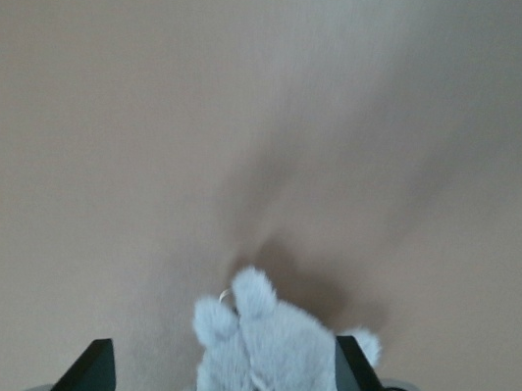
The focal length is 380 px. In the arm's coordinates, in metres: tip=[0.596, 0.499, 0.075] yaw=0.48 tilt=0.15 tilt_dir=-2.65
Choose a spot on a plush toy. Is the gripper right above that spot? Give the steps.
Plush toy: pixel (264, 386)
Spot straight below the gripper: (240, 307)
Offset right in the picture ≈ 0.015 m
Offset up in the picture ≈ -0.030 m
Picture right, in the arm's axes = (cos(yaw), sin(yaw)) = (cos(0.48), sin(0.48)) = (0.887, 0.462)
Picture up, in the arm's axes = (-sin(yaw), cos(yaw)) = (-0.462, 0.887)
Move = offset right * picture right + offset up * picture up = 0.015 * (0.887, 0.462) + (-0.030) * (-0.462, 0.887) = (0.027, -0.020) m
Goal = tip + move = (0.596, 0.499) + (0.027, -0.020) = (0.623, 0.479) m
Distance to move = sqrt(0.027^2 + (-0.020)^2) = 0.034 m
Lined up (within 0.02 m)? 0.034 >= 0.02, so no
